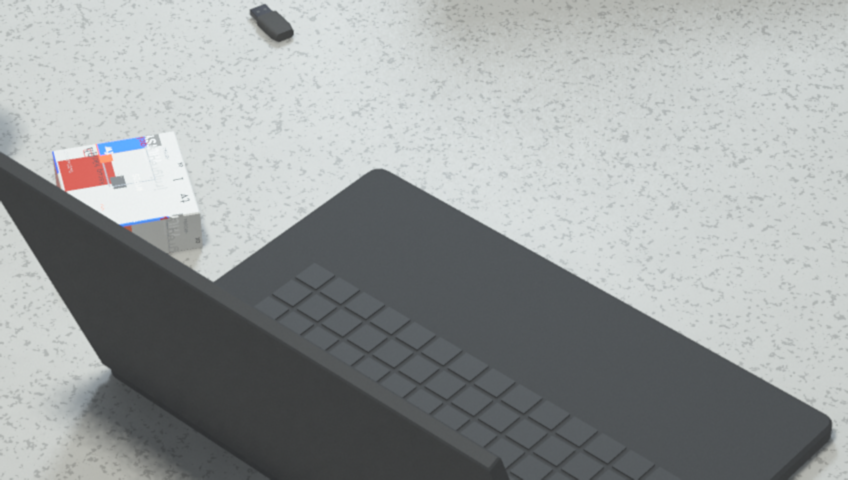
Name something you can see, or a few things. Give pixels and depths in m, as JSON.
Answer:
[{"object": "USB stick", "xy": [272, 23], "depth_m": 1.686}]

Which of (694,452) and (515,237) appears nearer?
(694,452)

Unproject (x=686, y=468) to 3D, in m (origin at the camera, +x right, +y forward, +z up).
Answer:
(0.138, 1.379, -0.120)

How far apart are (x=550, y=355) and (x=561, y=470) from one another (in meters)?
0.088

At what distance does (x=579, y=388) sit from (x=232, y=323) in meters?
0.282

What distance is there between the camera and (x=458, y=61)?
1669 millimetres

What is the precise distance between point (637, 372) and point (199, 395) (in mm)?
246

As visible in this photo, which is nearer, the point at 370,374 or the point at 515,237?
the point at 370,374

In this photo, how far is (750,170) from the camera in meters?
1.585

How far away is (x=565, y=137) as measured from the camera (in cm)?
161.0

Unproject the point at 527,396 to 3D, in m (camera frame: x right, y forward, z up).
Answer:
(0.056, 1.419, -0.084)

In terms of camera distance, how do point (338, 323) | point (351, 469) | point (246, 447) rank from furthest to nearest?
point (338, 323)
point (246, 447)
point (351, 469)

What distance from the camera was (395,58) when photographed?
1.671m

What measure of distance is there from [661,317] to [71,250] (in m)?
0.362

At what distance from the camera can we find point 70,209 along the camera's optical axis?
1246mm

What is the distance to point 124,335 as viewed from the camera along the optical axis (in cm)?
136.2

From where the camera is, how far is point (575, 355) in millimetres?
1445

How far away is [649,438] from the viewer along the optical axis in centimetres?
139.6
